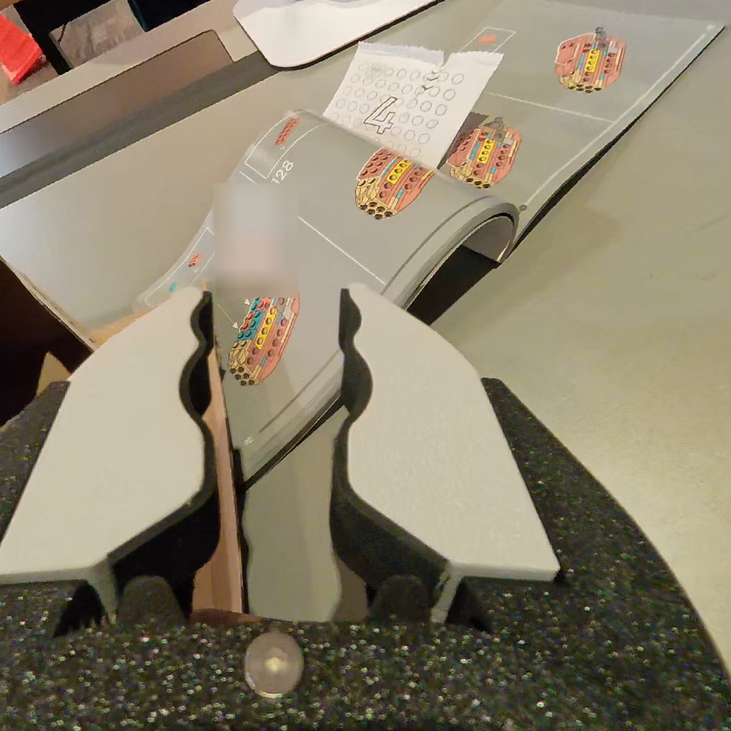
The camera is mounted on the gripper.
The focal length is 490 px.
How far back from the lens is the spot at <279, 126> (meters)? about 0.246 m
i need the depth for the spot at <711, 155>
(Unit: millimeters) about 248 mm
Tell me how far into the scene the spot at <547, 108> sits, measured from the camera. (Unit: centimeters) about 27.7 cm
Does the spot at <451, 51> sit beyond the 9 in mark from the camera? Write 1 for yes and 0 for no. 1
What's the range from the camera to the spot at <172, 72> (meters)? about 0.391 m
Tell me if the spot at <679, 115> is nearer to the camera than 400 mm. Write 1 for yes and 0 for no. 1
